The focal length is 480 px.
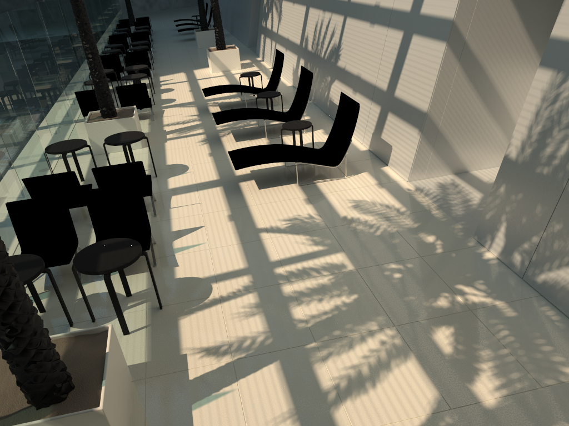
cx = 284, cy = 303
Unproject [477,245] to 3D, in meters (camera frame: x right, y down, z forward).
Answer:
(2.38, -0.71, 5.97)

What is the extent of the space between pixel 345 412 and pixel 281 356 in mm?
905

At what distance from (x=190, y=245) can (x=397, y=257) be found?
2736 mm

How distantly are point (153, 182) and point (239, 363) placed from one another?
203 inches

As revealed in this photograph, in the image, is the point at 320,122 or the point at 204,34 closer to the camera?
the point at 320,122

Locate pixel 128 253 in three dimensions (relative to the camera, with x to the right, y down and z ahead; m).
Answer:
(-1.58, -0.50, 4.90)

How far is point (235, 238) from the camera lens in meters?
6.62

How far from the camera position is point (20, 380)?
10.9ft

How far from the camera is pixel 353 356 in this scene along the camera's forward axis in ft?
14.8

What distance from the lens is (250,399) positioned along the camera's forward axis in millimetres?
4188

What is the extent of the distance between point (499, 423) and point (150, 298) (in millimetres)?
3823

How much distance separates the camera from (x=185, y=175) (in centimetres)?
872

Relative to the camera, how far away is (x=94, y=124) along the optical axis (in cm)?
977

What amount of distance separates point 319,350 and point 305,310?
2.18 ft

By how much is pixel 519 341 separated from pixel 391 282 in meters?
1.49

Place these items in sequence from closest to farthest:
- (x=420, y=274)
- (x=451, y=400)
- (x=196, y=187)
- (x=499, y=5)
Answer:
(x=451, y=400) → (x=420, y=274) → (x=499, y=5) → (x=196, y=187)

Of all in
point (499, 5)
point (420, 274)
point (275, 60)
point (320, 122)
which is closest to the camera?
point (420, 274)

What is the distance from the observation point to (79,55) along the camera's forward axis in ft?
46.0

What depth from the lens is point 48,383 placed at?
337 cm

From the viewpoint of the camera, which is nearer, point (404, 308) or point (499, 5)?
point (404, 308)

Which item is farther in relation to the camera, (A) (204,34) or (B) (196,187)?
(A) (204,34)

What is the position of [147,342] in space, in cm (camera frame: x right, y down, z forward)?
(-140, 40, 494)

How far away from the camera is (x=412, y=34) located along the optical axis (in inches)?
295
